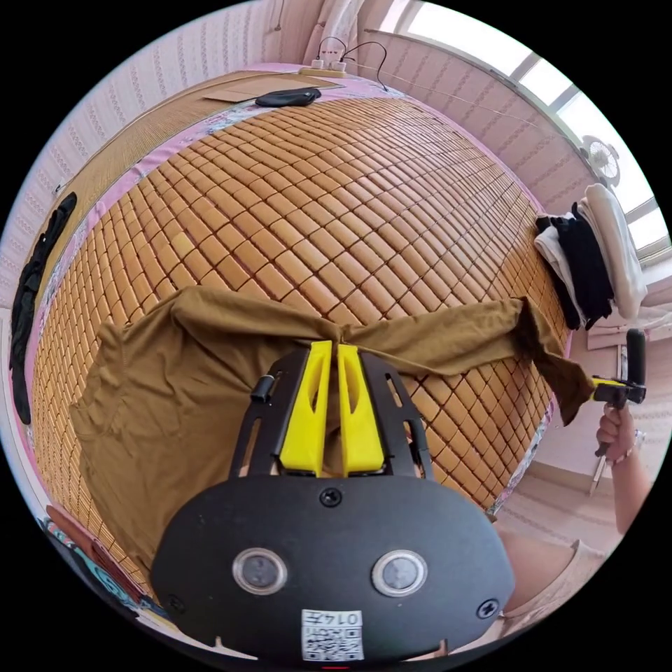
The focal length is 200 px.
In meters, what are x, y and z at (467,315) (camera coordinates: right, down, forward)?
(0.175, -0.037, 0.232)

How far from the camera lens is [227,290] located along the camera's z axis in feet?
0.626

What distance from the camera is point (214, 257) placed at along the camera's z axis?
194mm

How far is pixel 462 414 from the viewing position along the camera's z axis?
0.219 m

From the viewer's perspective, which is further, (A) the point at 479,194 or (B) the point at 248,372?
(A) the point at 479,194

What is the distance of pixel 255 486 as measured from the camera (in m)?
0.046

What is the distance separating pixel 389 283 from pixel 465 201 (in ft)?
0.961

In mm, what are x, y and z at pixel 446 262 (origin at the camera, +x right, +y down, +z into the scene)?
(157, -115, 245)

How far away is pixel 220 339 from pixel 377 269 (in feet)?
0.639

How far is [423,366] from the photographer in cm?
20.7

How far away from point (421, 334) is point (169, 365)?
0.290 metres

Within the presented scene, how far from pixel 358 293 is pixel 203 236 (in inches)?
8.37

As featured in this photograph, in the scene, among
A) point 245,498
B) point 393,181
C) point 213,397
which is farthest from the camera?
point 393,181

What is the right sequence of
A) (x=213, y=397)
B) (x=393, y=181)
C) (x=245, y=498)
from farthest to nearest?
(x=393, y=181)
(x=213, y=397)
(x=245, y=498)

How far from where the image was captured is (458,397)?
0.728ft

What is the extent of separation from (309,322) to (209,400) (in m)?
0.135

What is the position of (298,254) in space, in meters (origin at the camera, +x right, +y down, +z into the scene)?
(-0.046, -0.101, 0.210)

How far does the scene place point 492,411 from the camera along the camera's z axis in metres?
0.232

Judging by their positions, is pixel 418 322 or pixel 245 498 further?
pixel 418 322

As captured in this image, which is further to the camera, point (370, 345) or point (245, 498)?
point (370, 345)

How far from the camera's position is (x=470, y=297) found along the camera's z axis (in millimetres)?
242

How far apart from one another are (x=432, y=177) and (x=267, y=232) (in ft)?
1.107

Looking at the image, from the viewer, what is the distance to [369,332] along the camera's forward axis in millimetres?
203
